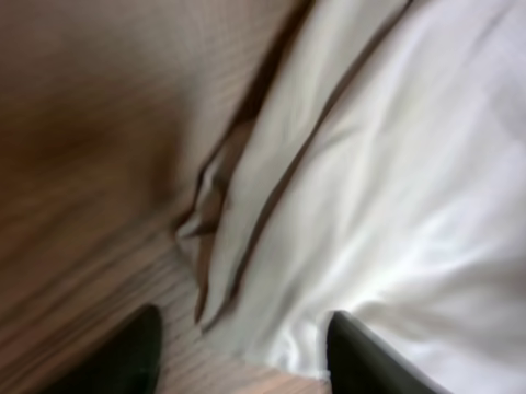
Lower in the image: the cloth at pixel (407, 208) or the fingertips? The fingertips
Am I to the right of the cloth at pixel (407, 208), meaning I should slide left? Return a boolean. False
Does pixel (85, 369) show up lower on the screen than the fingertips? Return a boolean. True
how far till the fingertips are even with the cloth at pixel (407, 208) About 8.4 cm
